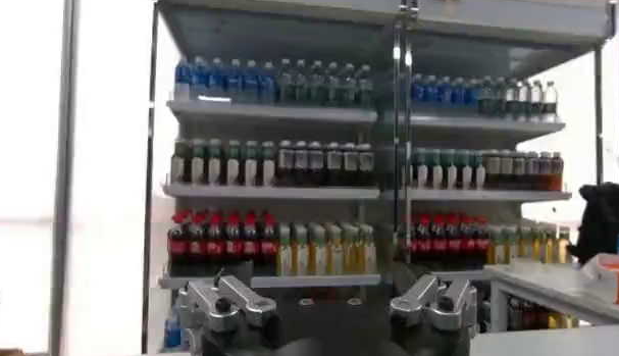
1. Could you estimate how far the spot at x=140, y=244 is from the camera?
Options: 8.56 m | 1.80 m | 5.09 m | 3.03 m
1.80 m
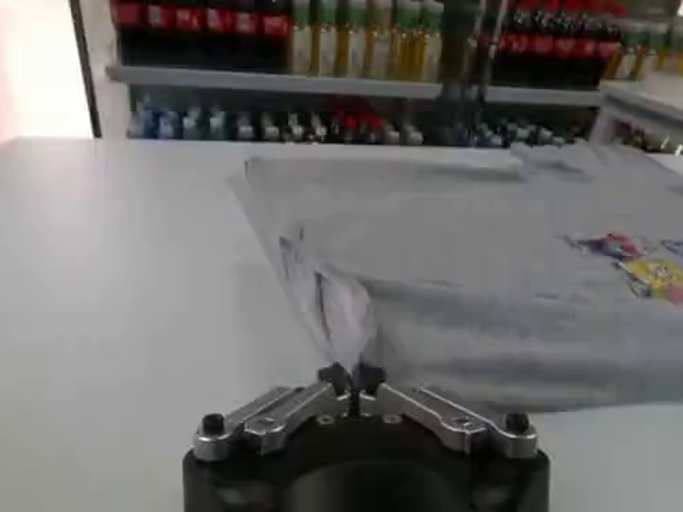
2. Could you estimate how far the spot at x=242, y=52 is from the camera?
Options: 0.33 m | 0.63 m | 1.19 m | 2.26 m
1.19 m
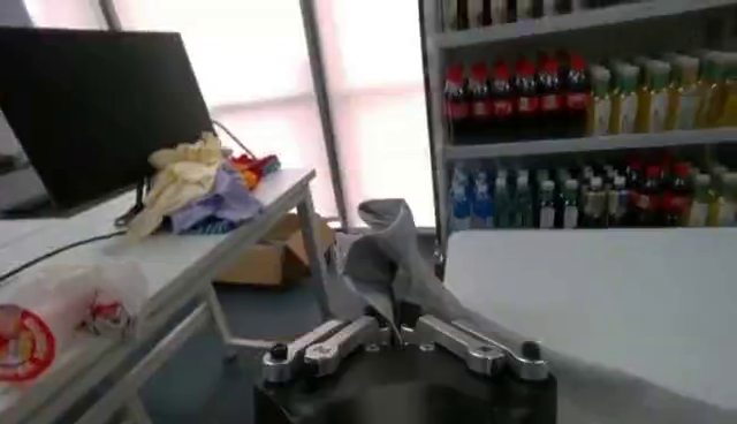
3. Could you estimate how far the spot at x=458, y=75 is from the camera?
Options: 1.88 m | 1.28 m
1.28 m
